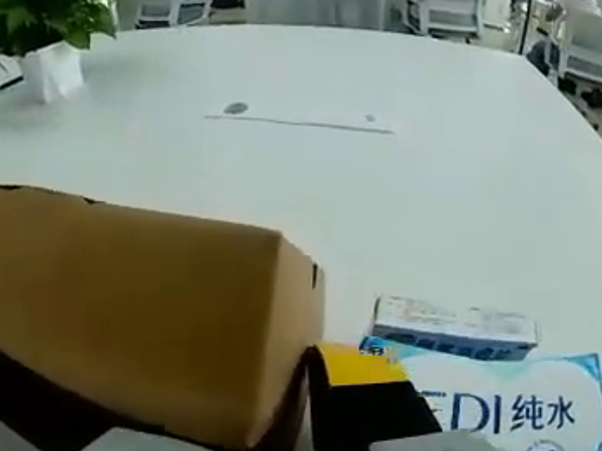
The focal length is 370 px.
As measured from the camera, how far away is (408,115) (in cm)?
54.9

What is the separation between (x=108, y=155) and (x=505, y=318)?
516 mm

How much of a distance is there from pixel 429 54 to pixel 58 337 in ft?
3.042

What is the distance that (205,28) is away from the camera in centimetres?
99.2

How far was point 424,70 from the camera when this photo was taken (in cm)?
71.0

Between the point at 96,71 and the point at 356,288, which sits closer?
the point at 356,288

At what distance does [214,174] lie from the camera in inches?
17.16

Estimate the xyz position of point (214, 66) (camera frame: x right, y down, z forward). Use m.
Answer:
(-0.184, -0.338, 0.716)

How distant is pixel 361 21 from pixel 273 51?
1.635 ft

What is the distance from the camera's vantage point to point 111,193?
0.407m

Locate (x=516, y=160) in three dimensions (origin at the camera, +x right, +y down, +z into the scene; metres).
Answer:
(0.315, -0.085, 0.462)

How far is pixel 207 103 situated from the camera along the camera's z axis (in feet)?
1.911

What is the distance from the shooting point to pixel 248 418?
6.8 cm

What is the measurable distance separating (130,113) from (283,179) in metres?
0.334

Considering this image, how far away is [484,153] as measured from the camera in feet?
1.558

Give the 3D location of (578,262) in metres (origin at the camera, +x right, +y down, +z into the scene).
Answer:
(0.311, 0.052, 0.323)

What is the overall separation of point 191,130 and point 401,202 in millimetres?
320

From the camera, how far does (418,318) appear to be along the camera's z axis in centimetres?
22.6

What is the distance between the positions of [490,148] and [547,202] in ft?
0.423

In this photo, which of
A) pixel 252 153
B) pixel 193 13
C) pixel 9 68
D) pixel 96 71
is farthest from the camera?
pixel 193 13

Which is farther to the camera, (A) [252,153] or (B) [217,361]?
(A) [252,153]

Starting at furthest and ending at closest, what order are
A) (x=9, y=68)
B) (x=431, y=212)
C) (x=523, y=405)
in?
(x=9, y=68) → (x=431, y=212) → (x=523, y=405)

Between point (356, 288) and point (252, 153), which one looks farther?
point (252, 153)
